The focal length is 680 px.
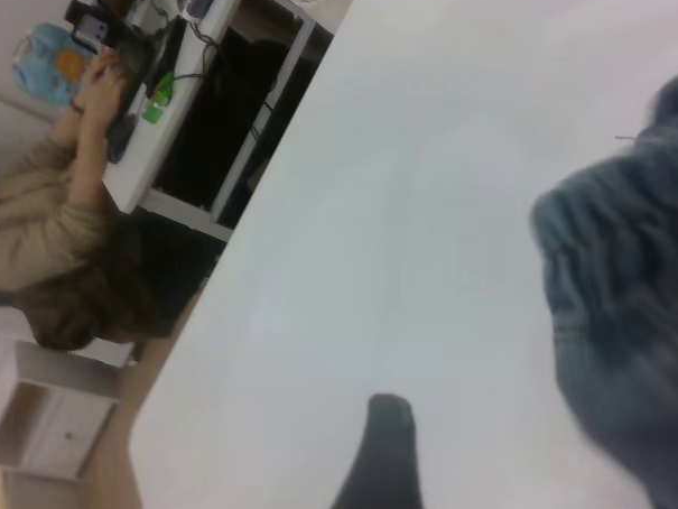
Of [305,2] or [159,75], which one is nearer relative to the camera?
[305,2]

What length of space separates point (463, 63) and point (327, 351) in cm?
21.4

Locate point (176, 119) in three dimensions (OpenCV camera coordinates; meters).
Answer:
(-0.348, -0.289, 1.461)

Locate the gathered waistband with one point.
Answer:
[603, 223]

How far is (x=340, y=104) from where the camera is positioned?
56.3 cm

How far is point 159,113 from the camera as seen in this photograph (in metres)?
1.521

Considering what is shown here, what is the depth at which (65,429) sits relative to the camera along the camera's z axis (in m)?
2.767

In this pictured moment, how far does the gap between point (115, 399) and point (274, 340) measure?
2.511m

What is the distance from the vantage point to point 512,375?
34.0 centimetres

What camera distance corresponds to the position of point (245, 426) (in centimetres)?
49.7

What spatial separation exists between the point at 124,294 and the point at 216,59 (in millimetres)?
732

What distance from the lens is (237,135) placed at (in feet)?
5.068

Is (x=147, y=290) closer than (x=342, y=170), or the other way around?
(x=342, y=170)

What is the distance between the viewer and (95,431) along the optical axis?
2.817 meters

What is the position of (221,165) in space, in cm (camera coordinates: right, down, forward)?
(-26.9, -20.4, 155.5)

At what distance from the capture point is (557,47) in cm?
40.3

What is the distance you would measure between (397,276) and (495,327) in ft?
0.292

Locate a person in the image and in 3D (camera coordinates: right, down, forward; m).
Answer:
(66, 241), at (-0.687, -0.033, 1.722)

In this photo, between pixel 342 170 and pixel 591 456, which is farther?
pixel 342 170
